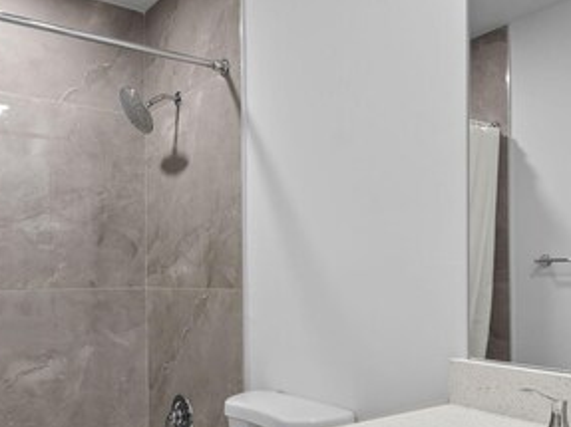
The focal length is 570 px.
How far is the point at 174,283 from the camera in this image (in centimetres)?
233

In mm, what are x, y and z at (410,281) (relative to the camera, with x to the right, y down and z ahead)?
(309, 174, 1419)

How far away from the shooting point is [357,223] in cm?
159

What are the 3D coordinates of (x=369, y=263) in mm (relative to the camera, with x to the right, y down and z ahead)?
(222, 140, 1536)

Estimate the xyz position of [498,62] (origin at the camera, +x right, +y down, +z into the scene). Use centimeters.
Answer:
(46, -32, 130)

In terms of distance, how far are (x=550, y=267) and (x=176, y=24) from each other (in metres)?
1.88

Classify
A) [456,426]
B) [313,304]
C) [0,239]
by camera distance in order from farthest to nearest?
[0,239]
[313,304]
[456,426]

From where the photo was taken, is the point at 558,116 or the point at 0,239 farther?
the point at 0,239

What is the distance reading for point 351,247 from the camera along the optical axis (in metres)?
1.60

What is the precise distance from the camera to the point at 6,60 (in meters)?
2.27

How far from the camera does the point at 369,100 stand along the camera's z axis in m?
1.58

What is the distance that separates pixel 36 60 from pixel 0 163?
457 millimetres

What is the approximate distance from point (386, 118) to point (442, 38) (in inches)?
8.9

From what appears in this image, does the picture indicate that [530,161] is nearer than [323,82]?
Yes

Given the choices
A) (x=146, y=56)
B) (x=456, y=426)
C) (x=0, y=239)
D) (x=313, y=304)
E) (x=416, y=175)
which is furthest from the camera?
(x=146, y=56)

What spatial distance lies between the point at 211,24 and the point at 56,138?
31.0 inches

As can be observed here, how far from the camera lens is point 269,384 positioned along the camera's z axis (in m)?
1.87

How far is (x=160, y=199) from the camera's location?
2.47m

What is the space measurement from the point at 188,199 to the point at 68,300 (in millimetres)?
671

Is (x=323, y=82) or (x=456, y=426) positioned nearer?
(x=456, y=426)

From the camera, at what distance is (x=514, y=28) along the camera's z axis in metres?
1.29

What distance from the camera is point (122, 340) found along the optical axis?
245cm

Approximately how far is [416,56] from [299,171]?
0.51 metres
